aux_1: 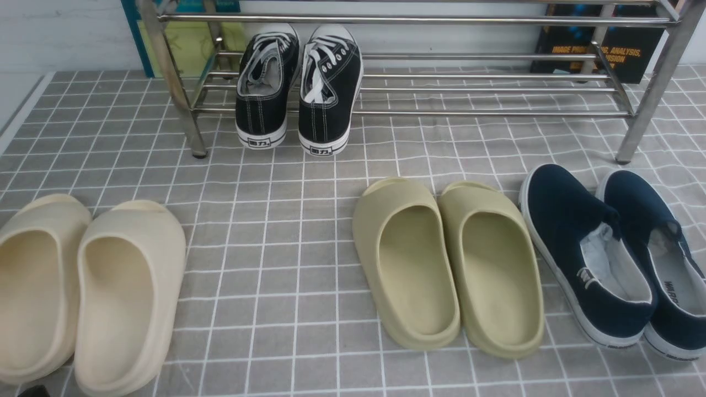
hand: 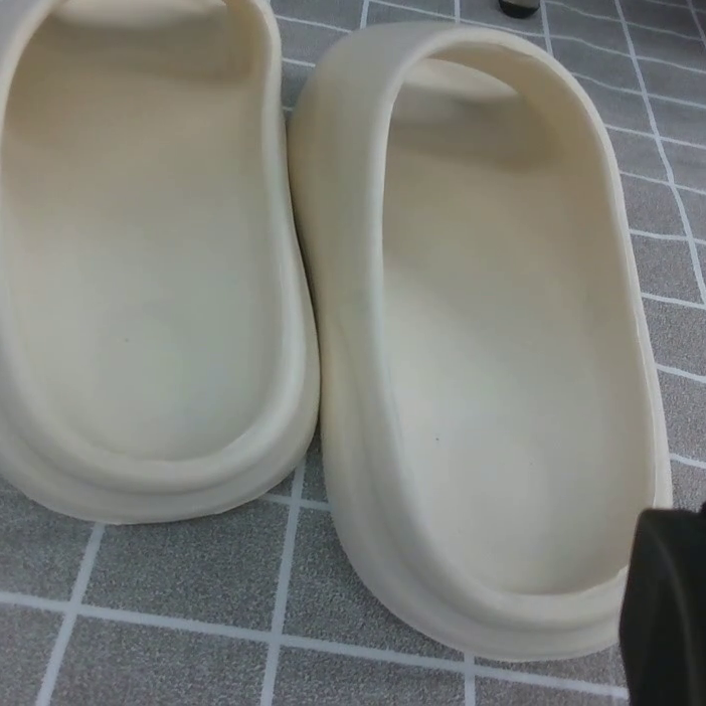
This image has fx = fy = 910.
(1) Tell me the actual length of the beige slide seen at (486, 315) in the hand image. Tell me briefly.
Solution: close to 18.1 cm
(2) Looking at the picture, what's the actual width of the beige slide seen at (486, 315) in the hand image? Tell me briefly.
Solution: roughly 9.6 cm
